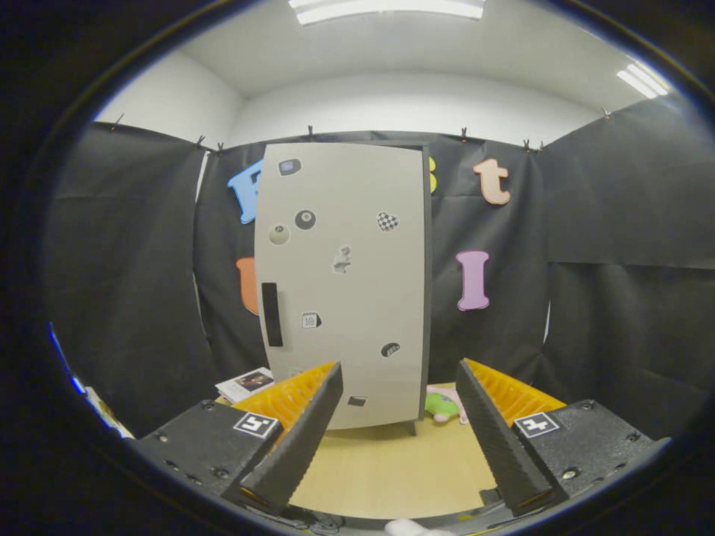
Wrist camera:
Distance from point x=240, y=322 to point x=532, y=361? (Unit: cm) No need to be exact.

About 156 cm.

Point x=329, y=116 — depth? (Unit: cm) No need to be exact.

About 110 cm.

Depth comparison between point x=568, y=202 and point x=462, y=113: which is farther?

Point x=462, y=113.

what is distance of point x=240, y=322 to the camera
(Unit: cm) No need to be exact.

About 109 cm.

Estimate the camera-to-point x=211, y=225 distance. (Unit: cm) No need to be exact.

About 109 cm.

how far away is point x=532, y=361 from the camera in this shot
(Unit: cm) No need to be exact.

About 94 cm.

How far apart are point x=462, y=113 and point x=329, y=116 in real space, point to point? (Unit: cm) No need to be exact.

About 77 cm.

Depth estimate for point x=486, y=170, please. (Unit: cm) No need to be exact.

About 99 cm.

